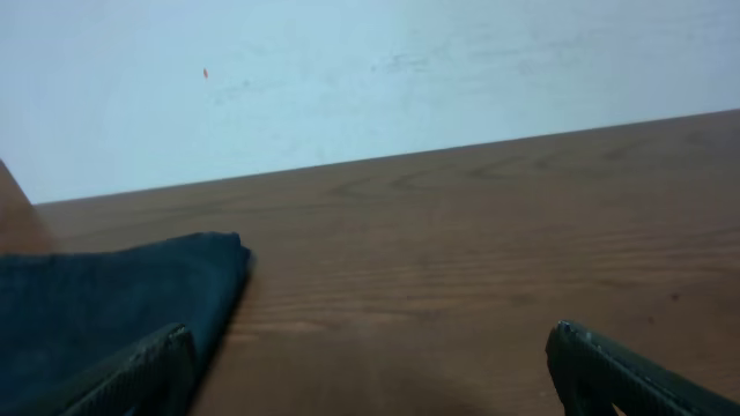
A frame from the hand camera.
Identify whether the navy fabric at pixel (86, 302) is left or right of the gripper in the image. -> left
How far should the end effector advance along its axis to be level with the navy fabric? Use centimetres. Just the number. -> 19
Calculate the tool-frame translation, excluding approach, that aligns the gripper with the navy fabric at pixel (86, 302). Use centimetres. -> left by 26, down by 15
